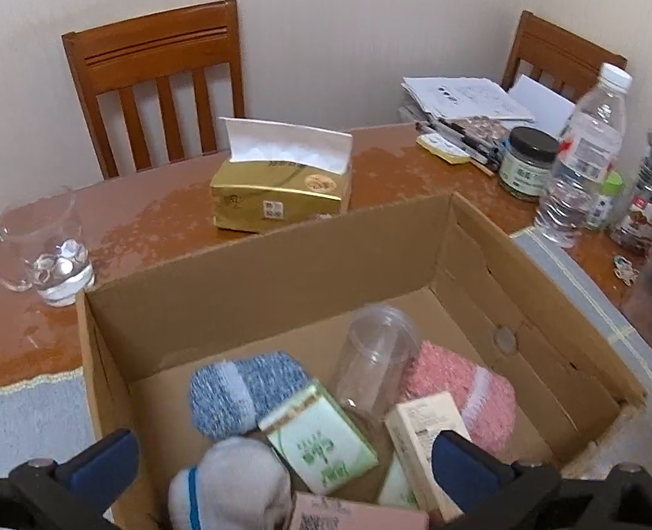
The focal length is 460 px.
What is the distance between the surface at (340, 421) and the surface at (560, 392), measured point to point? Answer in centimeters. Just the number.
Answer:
16.6
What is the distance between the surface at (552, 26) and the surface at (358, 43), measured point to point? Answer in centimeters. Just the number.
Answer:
57.5
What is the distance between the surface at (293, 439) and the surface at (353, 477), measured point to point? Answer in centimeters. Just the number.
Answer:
4.4
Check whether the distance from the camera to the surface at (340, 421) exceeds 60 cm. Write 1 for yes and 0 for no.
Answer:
0
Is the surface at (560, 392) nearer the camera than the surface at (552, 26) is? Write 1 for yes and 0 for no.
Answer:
1
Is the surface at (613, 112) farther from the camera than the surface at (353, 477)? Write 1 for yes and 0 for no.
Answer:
1
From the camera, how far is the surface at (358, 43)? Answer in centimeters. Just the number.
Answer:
112.0
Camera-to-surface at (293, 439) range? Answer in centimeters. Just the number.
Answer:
26.2
